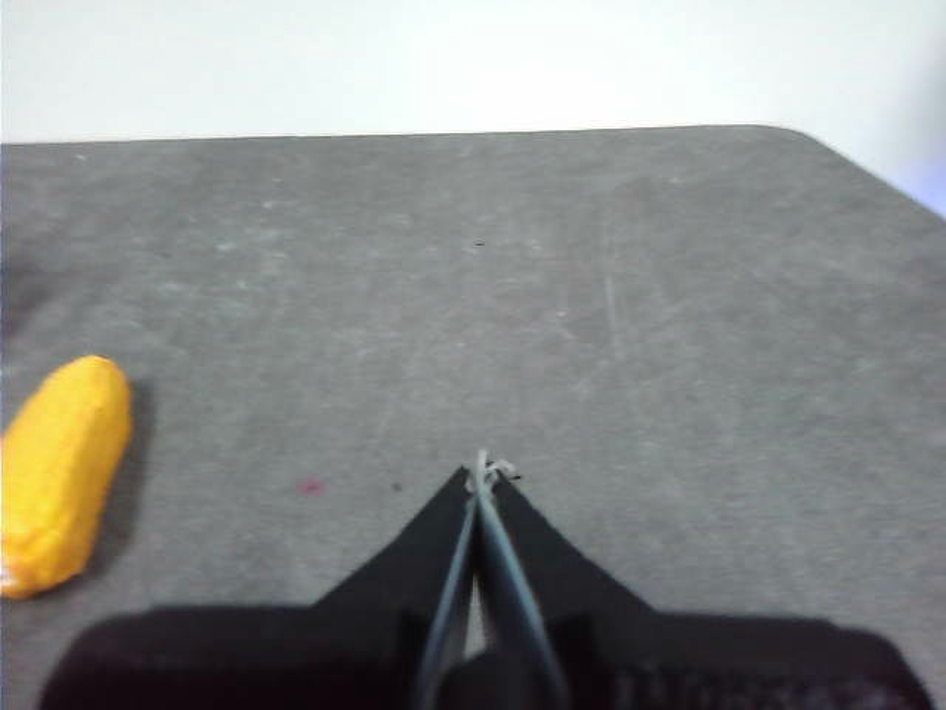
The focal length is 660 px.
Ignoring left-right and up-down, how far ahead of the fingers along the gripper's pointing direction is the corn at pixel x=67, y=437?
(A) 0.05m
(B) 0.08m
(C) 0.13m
(C)
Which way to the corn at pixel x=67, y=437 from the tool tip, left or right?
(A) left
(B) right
(A)
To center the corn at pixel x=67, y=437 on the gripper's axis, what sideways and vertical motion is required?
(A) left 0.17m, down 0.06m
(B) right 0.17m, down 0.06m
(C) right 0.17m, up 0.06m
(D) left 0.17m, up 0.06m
(A)
